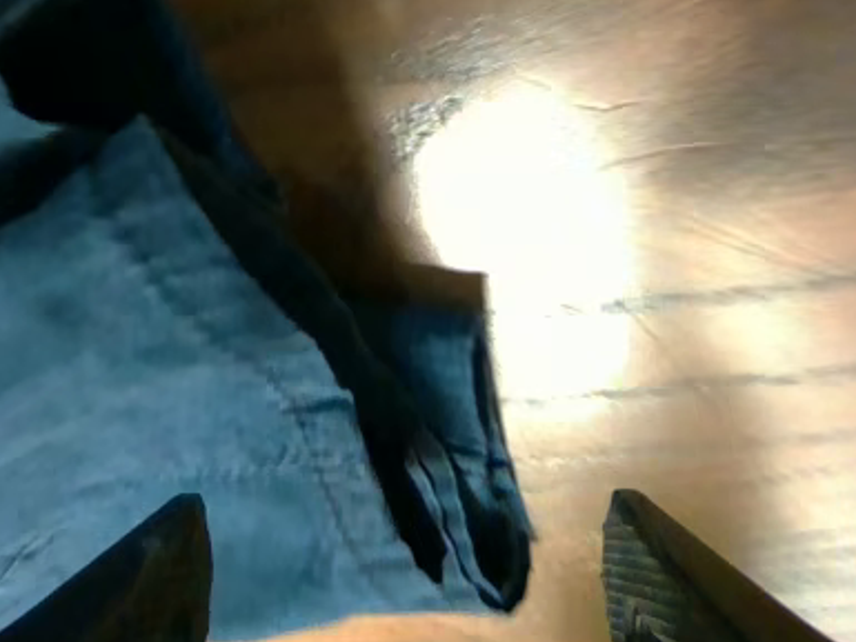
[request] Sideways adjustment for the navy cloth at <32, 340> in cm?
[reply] 6.4 cm to the left
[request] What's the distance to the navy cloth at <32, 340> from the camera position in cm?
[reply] roughly 12.5 cm
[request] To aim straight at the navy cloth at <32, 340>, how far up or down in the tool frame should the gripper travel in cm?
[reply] 1.1 cm up
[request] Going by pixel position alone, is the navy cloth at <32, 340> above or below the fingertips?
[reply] above
